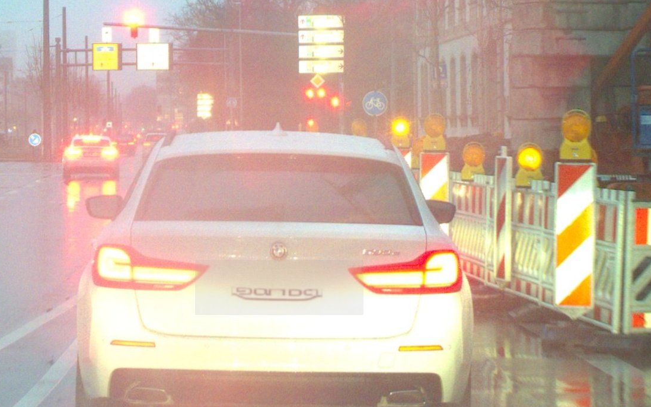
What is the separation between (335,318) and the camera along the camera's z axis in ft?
27.1

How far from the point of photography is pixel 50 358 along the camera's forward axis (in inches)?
324

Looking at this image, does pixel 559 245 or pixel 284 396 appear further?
pixel 559 245

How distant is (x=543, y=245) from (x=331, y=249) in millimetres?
6383

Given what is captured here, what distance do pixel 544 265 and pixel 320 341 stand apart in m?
6.49

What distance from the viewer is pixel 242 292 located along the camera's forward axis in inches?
325

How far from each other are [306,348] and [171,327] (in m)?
0.56

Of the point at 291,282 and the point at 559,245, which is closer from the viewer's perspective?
the point at 291,282

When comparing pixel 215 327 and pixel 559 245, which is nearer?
pixel 215 327

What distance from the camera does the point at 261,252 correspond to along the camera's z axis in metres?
8.27

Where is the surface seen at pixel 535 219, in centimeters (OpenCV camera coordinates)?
(176, 13, 1715)

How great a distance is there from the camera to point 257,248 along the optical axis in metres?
8.28

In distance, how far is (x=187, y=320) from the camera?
8258mm

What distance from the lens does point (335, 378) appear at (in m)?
8.24

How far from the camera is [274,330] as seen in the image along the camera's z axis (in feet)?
27.2

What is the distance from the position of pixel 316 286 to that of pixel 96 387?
99 cm

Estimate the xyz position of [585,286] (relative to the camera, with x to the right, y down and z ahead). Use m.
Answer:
(1.85, 0.59, 14.51)

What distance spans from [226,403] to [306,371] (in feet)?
1.15

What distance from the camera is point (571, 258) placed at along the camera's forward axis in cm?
1443

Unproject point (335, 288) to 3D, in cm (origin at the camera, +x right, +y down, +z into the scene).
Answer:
(4, 35, 831)

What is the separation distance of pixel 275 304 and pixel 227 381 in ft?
1.19
